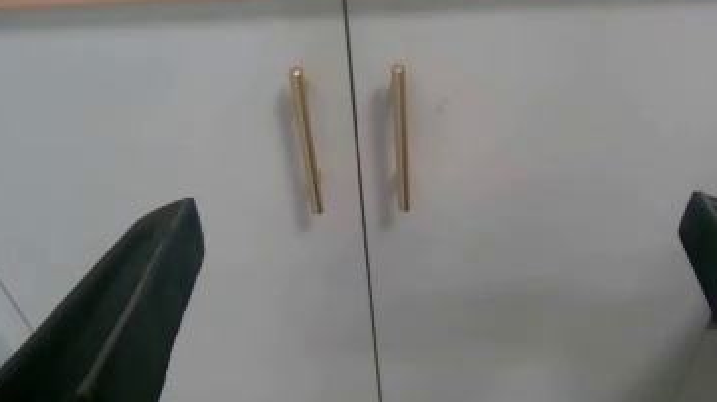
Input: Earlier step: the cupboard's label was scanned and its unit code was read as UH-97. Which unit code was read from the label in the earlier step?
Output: UH-97
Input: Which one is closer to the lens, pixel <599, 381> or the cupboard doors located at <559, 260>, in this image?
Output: the cupboard doors located at <559, 260>
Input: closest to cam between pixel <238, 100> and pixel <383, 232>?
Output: pixel <238, 100>
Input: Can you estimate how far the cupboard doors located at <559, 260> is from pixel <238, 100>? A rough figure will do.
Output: 37 cm
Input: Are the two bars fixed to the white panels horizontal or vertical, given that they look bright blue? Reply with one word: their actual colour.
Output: Gold
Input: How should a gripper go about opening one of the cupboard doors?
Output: Grip its handle and pull gently
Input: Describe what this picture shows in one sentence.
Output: A gripper's dark fingers are held in front of a pair of closed white cupboard doors with gold bar handles.
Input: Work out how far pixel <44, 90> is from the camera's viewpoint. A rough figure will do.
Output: 54 cm
